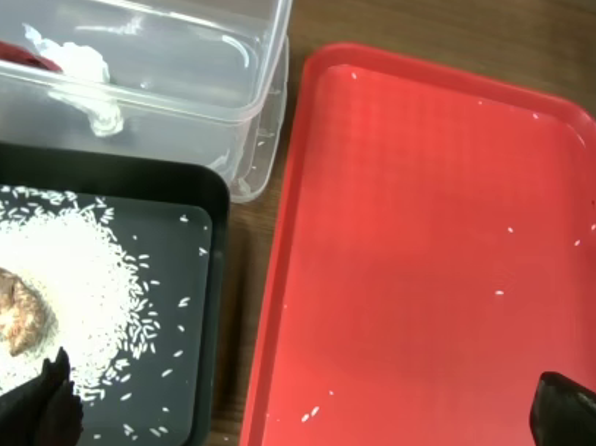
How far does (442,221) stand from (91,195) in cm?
26.6

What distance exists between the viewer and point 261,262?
1.113 feet

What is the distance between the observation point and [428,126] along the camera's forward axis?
42.4 centimetres

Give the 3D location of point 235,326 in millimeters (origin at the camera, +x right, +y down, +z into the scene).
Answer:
(-42, 69, 315)

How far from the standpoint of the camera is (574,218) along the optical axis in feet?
1.349

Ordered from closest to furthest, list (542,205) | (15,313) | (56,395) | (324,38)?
(56,395)
(15,313)
(542,205)
(324,38)

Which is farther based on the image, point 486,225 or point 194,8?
point 194,8

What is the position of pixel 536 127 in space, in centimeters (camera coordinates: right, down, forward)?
(22.9, -9.1, 45.1)

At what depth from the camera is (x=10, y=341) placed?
0.870 ft

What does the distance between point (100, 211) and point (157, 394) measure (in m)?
0.130

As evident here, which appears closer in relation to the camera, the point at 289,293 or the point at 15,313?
the point at 15,313

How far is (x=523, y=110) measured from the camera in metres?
0.457

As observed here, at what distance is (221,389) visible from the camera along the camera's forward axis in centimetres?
29.6

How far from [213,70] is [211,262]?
174 millimetres

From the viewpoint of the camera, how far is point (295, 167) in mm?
370

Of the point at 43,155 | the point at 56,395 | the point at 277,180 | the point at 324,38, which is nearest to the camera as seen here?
the point at 56,395

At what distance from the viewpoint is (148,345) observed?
297 mm

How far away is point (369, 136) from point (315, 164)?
5.8cm

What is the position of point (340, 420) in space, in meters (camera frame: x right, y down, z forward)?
(0.027, 0.126, 0.299)

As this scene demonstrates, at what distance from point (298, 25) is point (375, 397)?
340 millimetres

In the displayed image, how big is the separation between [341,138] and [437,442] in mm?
241

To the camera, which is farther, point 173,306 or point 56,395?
point 173,306

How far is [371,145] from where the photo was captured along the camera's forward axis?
1.320 ft
